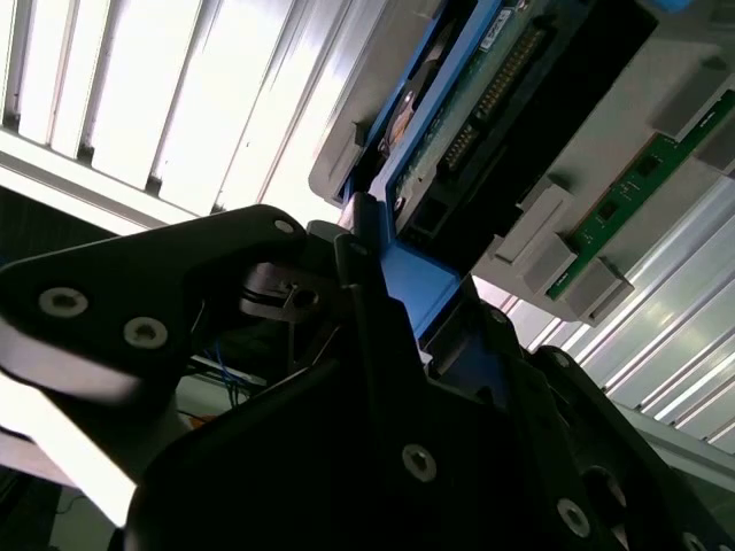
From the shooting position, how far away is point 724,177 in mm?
266

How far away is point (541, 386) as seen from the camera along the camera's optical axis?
94mm

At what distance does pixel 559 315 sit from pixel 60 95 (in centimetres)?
32.9

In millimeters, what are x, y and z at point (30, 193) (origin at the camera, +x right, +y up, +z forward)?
(-201, 48, 269)

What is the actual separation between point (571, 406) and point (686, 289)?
0.26 meters

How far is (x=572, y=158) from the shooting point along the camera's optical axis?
250 mm

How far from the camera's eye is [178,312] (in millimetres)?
73

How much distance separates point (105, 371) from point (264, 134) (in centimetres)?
21.3

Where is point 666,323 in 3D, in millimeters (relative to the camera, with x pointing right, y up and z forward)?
(214, -36, 320)

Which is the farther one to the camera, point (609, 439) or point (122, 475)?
point (609, 439)

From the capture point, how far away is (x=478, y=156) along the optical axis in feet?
0.35

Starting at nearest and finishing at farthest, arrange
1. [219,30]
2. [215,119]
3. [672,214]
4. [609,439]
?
[609,439], [219,30], [215,119], [672,214]

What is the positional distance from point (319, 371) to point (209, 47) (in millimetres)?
212

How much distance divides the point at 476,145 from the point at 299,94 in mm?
163

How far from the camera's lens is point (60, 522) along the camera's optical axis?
1.79 meters

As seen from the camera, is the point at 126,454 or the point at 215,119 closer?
the point at 126,454

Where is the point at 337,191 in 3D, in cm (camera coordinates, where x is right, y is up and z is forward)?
(-1.6, 4.3, 24.1)

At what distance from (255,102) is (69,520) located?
2.20 meters

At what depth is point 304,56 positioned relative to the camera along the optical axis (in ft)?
0.76

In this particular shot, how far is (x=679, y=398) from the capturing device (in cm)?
36.0

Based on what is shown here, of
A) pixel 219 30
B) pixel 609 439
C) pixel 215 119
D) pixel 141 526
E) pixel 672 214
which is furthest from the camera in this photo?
pixel 672 214

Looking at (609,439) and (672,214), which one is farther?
(672,214)

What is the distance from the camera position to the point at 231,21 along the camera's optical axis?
22.4 centimetres
